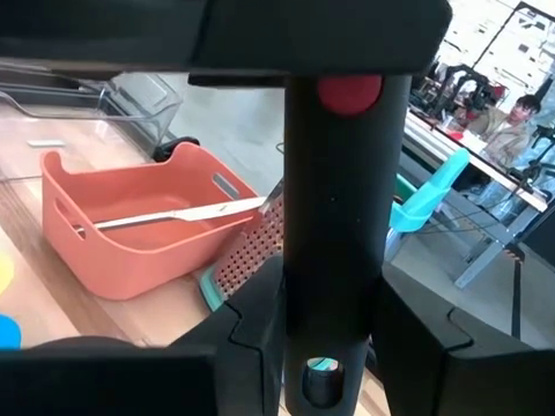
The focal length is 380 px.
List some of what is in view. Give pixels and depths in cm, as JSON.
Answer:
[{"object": "orange tray", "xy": [95, 249], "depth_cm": 30.1}, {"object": "black handle", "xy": [343, 173], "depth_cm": 7.5}]

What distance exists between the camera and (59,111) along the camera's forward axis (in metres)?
0.533

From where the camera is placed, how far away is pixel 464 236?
128.41 inches

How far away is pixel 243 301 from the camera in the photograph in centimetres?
7.6

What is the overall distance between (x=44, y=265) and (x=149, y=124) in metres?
0.259

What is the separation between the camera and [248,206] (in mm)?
431

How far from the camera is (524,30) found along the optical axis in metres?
3.233

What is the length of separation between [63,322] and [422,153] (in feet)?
1.023

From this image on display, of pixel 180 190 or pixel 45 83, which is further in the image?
pixel 45 83

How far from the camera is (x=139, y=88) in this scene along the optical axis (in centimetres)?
55.8

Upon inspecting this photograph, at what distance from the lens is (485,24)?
3.423 meters

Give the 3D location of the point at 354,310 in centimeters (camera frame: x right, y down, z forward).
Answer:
(1.8, 2.4, 8.9)

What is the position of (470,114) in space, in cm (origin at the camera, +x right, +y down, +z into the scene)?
(166.1, -80.2, 316.6)

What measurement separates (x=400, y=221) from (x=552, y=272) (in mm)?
4986

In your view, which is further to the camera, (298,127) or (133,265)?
(133,265)

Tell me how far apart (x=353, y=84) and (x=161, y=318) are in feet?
1.091

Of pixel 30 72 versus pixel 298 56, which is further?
pixel 30 72

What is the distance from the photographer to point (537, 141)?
116.82 inches
